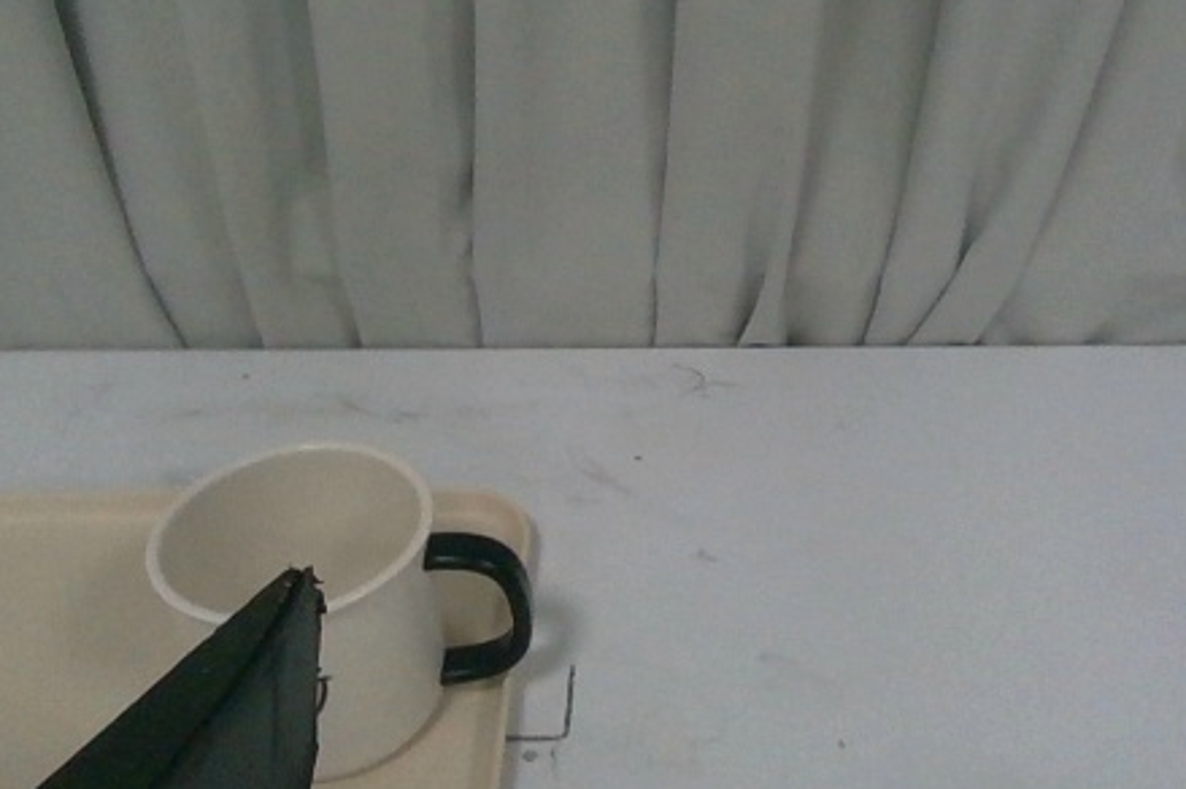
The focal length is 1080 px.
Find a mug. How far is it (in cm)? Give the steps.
Location: (341, 512)
Edges: (242, 463), (438, 693)
Size in pixels = sqrt((438 - 242)^2 + (693 - 463)^2) = 302 px
True size: about 11.0 cm
Distance = focal length * true size / size in pixels = 1080 * 11.0 / 302 = 39.3 cm
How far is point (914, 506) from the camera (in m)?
0.515
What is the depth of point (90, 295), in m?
0.609
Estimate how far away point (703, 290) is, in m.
0.605
